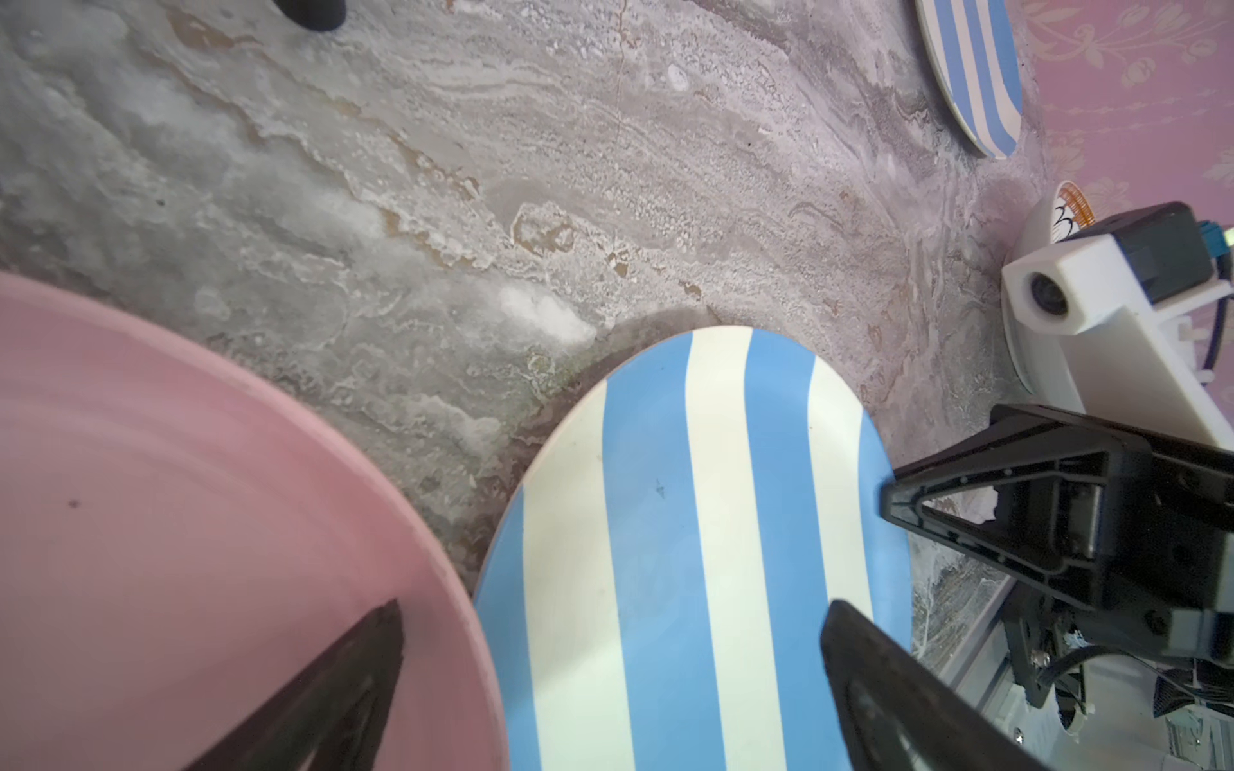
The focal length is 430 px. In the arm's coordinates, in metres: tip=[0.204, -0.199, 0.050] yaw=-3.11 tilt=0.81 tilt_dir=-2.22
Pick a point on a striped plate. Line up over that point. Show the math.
Striped plate: at (691, 523)
Going straight down, the gripper lands at: (552, 585)
Error right in the picture: about 0.053 m
Error up in the picture: about 0.010 m
Picture right, in the arm's axes = (cos(yaw), sin(yaw)) = (cos(-3.11), sin(-3.11)) = (-1.000, -0.032)
Picture up, in the arm's axes = (-sin(yaw), cos(yaw)) = (0.032, -1.000)
Move = error right * picture right + error up * picture up = 0.053 * (-1.000, -0.032) + 0.010 * (0.032, -1.000) = (-0.053, -0.012) m
Goal = tip + move = (0.204, -0.199) + (-0.053, -0.012) = (0.151, -0.211) m
Length of the move = sqrt((-0.053)^2 + (-0.012)^2) = 0.054 m
Lined up before moving (within 0.02 m)? 0.054 >= 0.02, so no
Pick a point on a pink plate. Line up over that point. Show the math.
Pink plate: at (207, 534)
Going straight down, the gripper lands at: (552, 585)
Error right in the picture: about -0.074 m
Error up in the picture: about 0.020 m
Picture right, in the arm's axes = (cos(yaw), sin(yaw)) = (cos(-3.11), sin(-3.11)) = (-1.000, -0.032)
Picture up, in the arm's axes = (-sin(yaw), cos(yaw)) = (0.032, -1.000)
Move = error right * picture right + error up * picture up = -0.074 * (-1.000, -0.032) + 0.020 * (0.032, -1.000) = (0.075, -0.018) m
Goal = tip + move = (0.204, -0.199) + (0.075, -0.018) = (0.279, -0.217) m
Length of the move = sqrt(0.075^2 + (-0.018)^2) = 0.077 m
Lined up before moving (within 0.02 m)? 0.077 >= 0.02, so no
